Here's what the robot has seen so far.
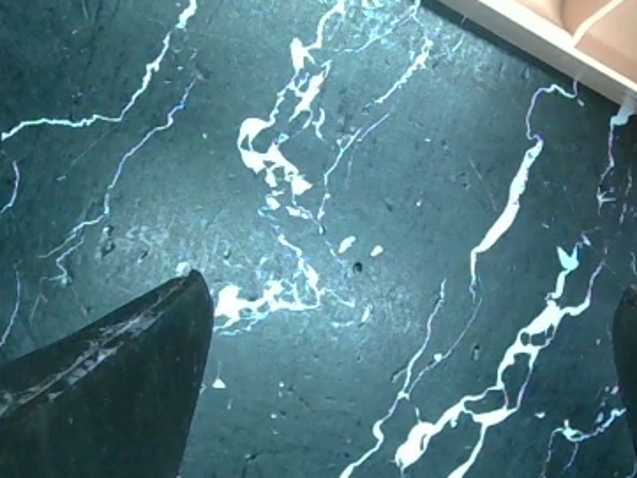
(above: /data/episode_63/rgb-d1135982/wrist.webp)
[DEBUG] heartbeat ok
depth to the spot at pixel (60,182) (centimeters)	23.6
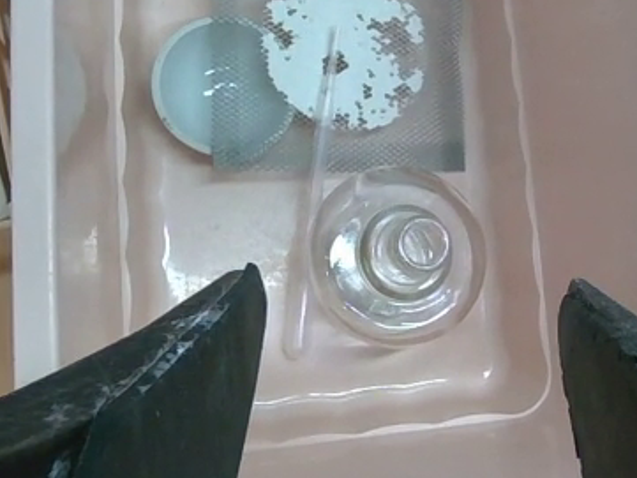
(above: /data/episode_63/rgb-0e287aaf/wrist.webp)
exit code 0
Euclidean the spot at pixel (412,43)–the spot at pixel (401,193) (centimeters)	8.9
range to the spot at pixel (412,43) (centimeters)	37.2
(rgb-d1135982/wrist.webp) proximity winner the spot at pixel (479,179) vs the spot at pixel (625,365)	spot at pixel (625,365)
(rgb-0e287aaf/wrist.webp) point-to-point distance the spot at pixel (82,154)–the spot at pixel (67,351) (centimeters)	6.8
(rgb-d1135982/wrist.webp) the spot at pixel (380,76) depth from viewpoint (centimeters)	25.0
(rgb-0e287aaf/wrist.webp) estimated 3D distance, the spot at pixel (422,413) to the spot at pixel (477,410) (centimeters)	2.7
